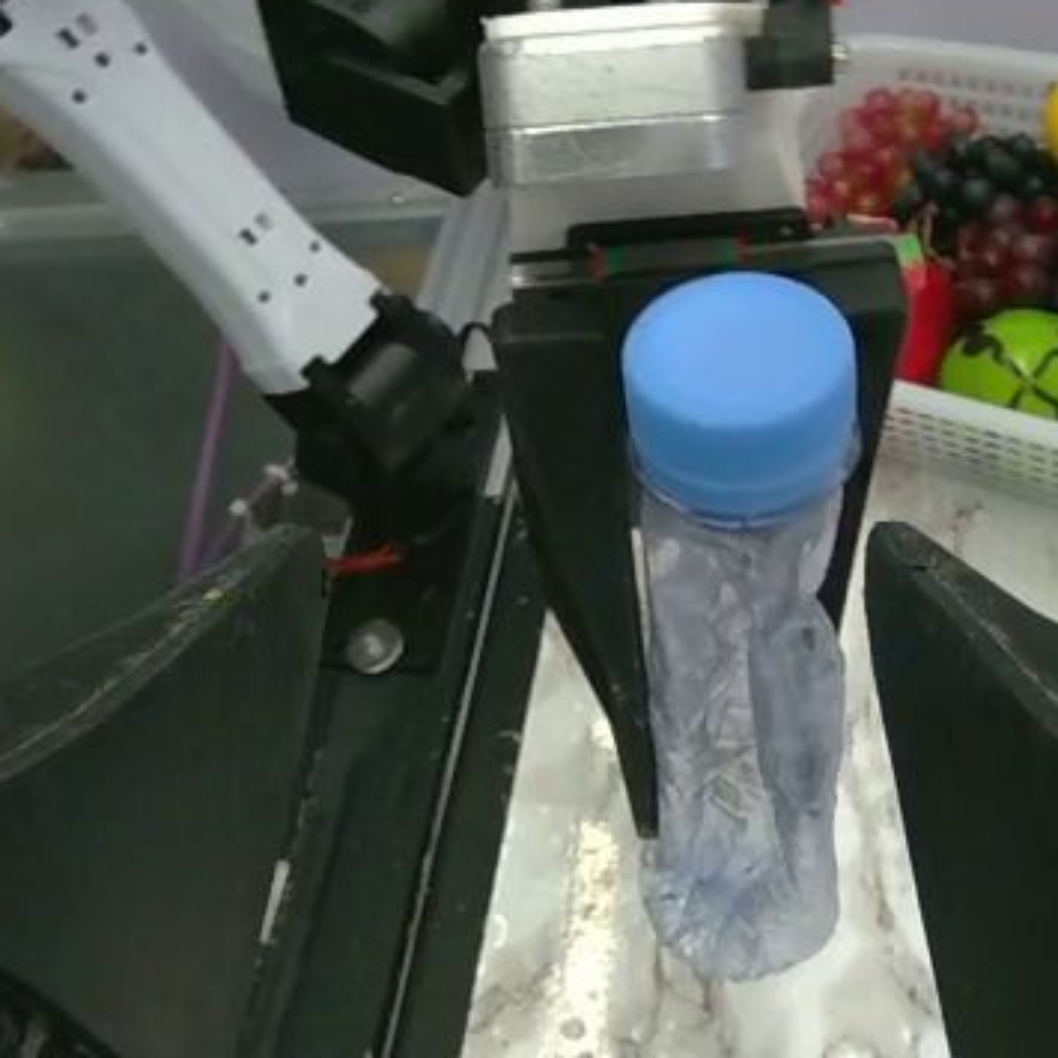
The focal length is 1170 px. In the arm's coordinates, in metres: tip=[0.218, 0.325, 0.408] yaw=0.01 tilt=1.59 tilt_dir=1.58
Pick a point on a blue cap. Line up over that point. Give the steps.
Blue cap: pixel (740, 359)
Where the gripper would land: (722, 964)
Error right in the image ≈ 0.020 m
Error up in the image ≈ 0.024 m
Image right, in the arm's axes = (cos(yaw), sin(yaw)) = (cos(0.01), sin(0.01)) = (1.000, 0.010)
Image up, in the arm's axes = (-sin(yaw), cos(yaw)) = (-0.010, 1.000)
Move = error right * image right + error up * image up = 0.020 * (1.000, 0.010) + 0.024 * (-0.010, 1.000) = (0.020, 0.024) m
Target = tip + move = (0.218, 0.325) + (0.020, 0.024) = (0.238, 0.349) m
Length of the move = sqrt(0.020^2 + 0.024^2) = 0.031 m
Already lined up (within 0.02 m)? 0.031 >= 0.02, so no
